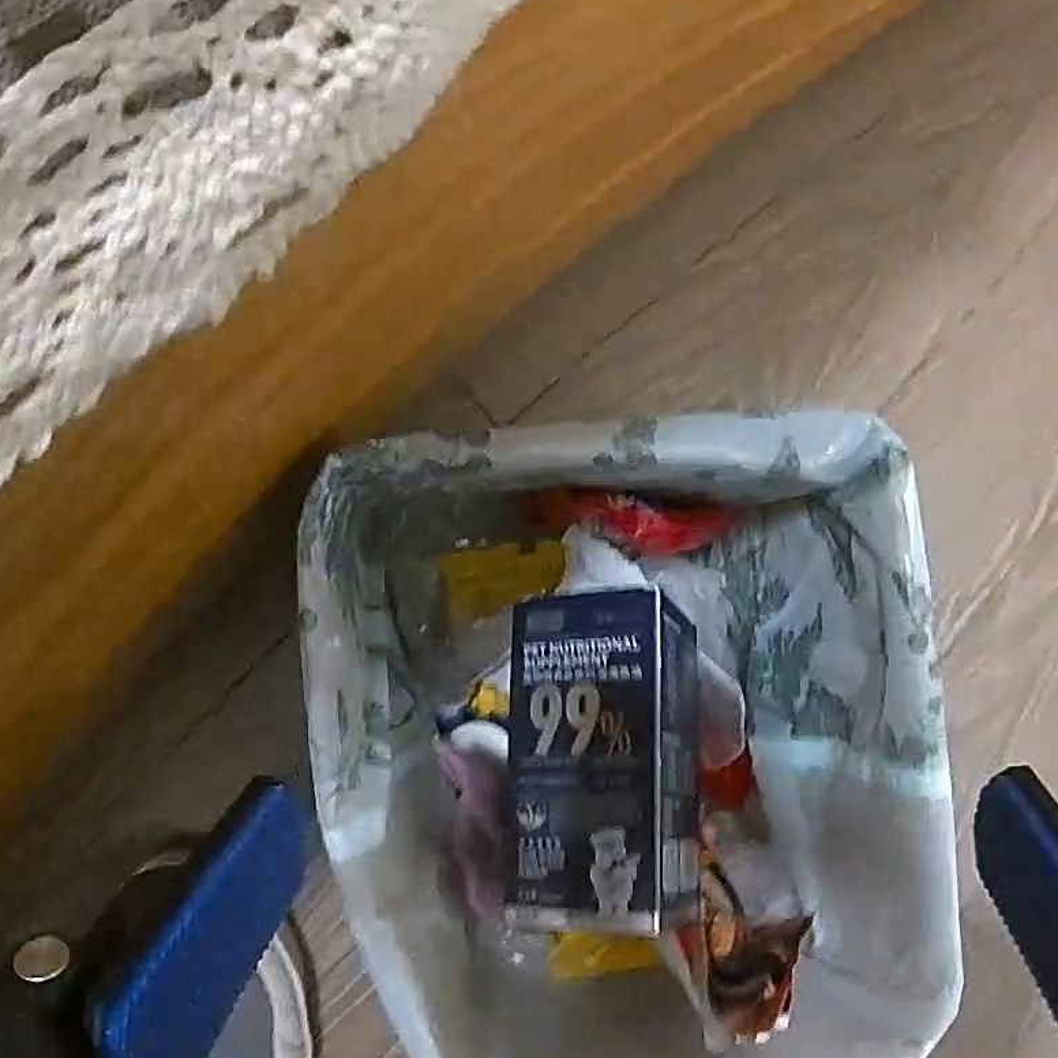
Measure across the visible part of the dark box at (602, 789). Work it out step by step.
Actual size ≈ 12.7 cm
Edges: (602, 591), (602, 930)
Size in pixels = 930 - 591 = 339 px
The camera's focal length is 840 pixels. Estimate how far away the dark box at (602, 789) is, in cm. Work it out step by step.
Distance from the camera = focal length × actual size / size in pixels = 840 × 12.7 / 339 = 31.5 cm
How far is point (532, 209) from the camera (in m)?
0.22
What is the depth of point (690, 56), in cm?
20.0
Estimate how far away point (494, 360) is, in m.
0.44
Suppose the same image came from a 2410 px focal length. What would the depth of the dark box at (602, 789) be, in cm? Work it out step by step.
Distance from the camera = focal length × actual size / size in pixels = 2410 × 12.7 / 339 = 90.3 cm
